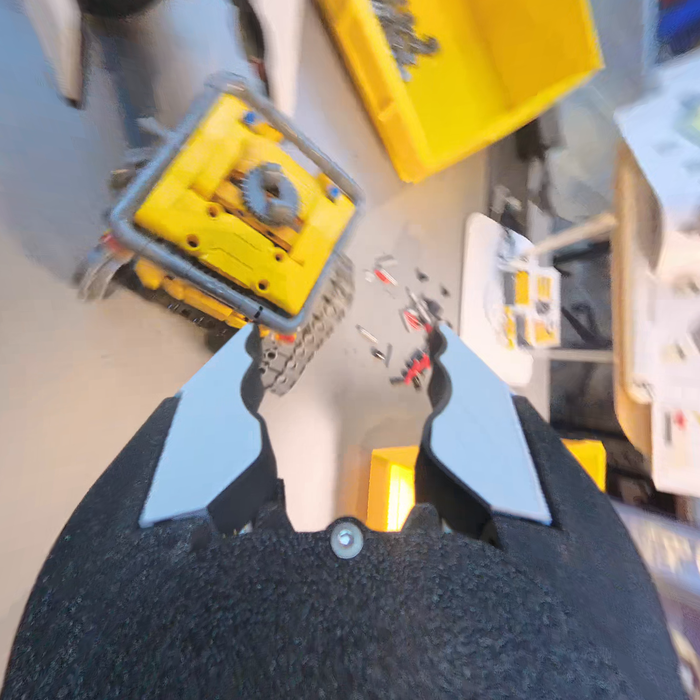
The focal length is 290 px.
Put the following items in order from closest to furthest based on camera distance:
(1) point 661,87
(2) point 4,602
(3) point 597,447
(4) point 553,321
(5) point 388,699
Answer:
1. (5) point 388,699
2. (2) point 4,602
3. (1) point 661,87
4. (3) point 597,447
5. (4) point 553,321

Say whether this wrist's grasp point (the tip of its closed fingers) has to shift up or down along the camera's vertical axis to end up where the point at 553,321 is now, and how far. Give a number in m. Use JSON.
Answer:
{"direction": "up", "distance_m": 0.035}

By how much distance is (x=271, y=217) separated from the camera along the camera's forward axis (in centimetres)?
13.0

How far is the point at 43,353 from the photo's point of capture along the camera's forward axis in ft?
0.580

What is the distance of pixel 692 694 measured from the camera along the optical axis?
0.289 meters

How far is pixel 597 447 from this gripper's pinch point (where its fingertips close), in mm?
379

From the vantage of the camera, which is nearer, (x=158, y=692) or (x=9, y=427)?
(x=158, y=692)

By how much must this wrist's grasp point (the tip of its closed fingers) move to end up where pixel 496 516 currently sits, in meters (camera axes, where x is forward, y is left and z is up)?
(-0.093, -0.030, -0.048)

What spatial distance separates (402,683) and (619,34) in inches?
174.01

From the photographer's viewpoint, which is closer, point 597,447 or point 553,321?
point 597,447

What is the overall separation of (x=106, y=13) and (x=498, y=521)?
0.343 m

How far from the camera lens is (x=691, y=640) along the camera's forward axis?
0.302m

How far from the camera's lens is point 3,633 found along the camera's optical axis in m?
0.166

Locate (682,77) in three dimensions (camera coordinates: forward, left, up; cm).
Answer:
(24.4, -27.6, 22.7)

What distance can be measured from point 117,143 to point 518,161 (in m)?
0.509

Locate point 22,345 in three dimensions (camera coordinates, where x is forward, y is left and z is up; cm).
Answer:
(17.2, 19.2, 0.2)

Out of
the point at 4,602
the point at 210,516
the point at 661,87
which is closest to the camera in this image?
the point at 210,516

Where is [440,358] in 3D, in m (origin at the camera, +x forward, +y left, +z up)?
(0.106, -0.033, -0.003)

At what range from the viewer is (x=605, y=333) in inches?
86.38

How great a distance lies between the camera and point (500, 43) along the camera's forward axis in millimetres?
392

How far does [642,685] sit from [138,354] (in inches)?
9.82

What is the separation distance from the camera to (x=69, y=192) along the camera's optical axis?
18.4 cm

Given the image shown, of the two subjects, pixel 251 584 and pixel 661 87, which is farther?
pixel 661 87

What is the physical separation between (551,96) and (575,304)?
218.4 cm

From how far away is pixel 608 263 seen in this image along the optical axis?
2364mm

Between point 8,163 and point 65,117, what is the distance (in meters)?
0.044

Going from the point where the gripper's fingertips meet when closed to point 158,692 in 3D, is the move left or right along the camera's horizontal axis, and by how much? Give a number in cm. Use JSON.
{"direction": "left", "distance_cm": 2.4}
